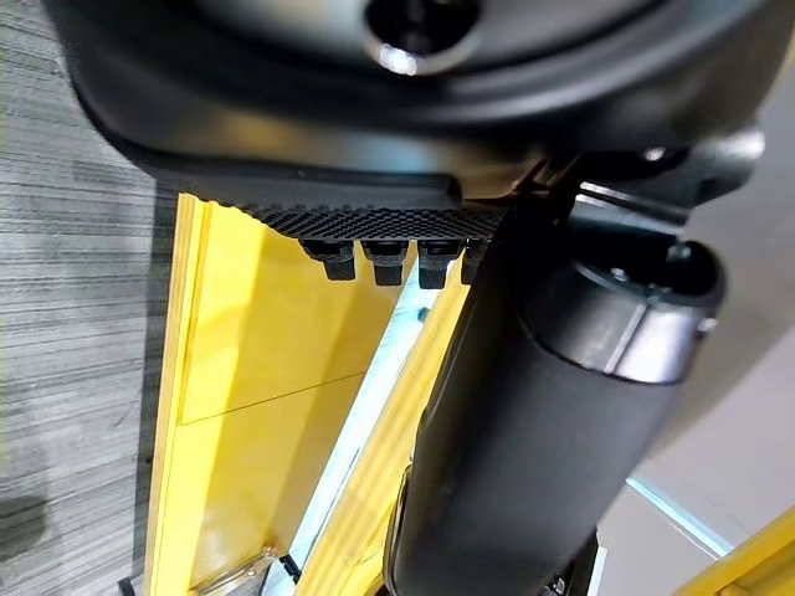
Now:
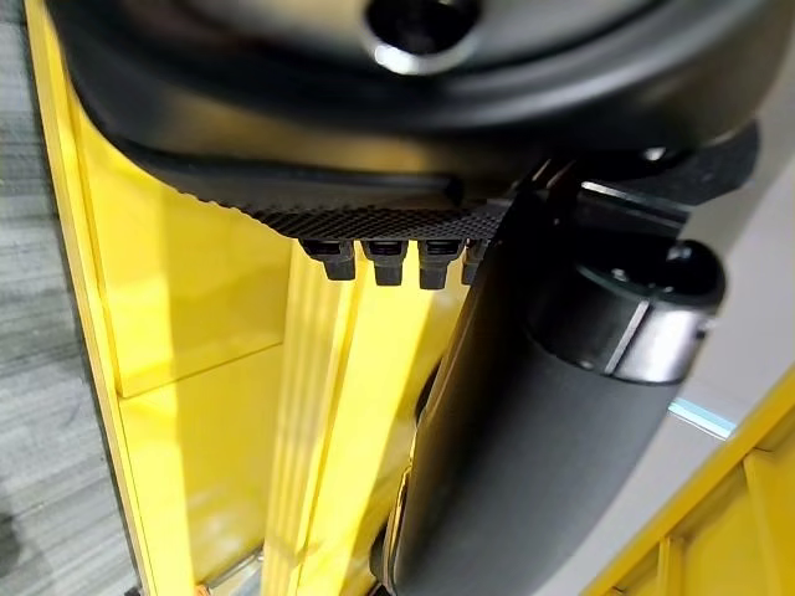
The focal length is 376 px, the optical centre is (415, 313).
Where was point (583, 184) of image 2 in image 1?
on the gripper
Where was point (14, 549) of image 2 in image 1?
[38, 529]
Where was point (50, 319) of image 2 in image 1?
[127, 337]
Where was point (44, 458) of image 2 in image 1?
[87, 453]
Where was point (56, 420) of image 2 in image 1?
[106, 421]
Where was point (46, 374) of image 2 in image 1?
[110, 382]
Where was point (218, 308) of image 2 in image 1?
[274, 356]
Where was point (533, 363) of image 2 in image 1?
on the gripper
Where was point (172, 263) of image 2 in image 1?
[248, 320]
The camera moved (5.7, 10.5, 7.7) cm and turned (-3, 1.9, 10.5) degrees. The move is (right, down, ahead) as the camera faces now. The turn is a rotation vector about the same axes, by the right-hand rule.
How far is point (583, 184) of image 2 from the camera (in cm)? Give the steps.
Match in image 1: it moves with the camera, so can't triangulate
Depth: about 6.0 cm
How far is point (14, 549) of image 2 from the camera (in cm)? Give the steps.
Match in image 1: (38, 529)
Lens distortion: too large to triangulate
Depth: about 77.7 cm
